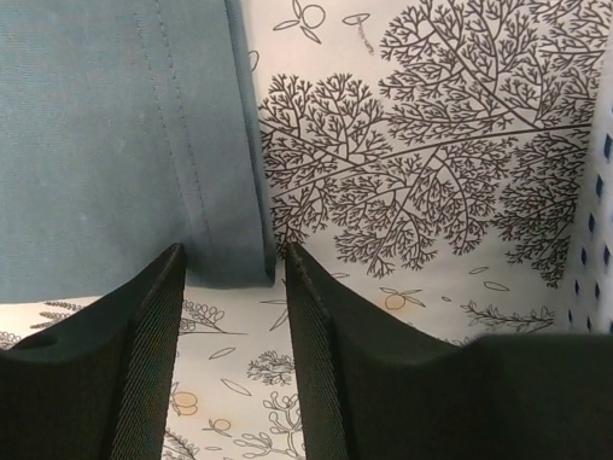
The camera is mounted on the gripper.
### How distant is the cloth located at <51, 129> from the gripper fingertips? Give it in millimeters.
approx 65 millimeters

